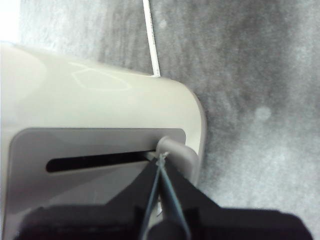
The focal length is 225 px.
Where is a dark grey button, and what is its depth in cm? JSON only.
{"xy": [175, 150], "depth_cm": 13.5}
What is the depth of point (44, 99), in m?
0.10
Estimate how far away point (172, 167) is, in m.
0.12
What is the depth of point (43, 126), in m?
0.09
